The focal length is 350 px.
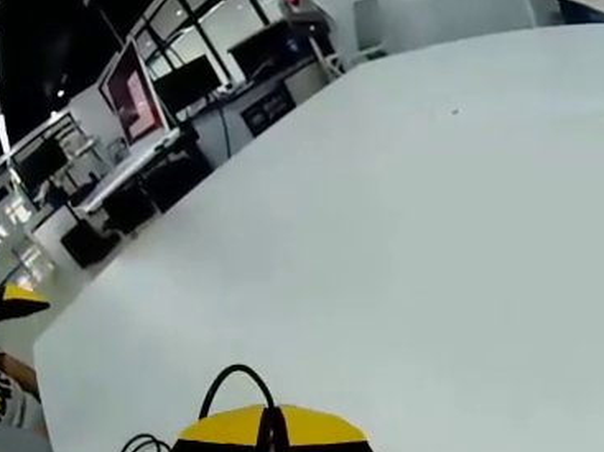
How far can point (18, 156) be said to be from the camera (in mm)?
3939

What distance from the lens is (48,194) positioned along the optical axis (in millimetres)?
3024

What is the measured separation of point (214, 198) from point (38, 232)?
11.314 feet

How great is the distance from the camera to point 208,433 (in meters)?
0.078

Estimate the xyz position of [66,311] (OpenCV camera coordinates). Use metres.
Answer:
(-0.394, 0.144, 0.478)

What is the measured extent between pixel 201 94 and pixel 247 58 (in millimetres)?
905

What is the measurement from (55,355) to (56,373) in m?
0.054

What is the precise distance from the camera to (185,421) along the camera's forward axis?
0.203 m

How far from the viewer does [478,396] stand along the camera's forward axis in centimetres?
14.0

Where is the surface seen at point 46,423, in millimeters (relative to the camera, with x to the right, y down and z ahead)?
(-266, 210, 251)

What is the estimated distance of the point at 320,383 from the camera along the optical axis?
0.190 meters

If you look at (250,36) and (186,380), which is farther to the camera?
(250,36)

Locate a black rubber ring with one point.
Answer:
(236, 388)

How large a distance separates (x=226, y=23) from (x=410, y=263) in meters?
4.024

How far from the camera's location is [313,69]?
2321 mm

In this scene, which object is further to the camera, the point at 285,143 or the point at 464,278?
the point at 285,143

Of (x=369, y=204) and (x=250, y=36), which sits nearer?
(x=369, y=204)

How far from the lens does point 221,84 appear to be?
2742mm
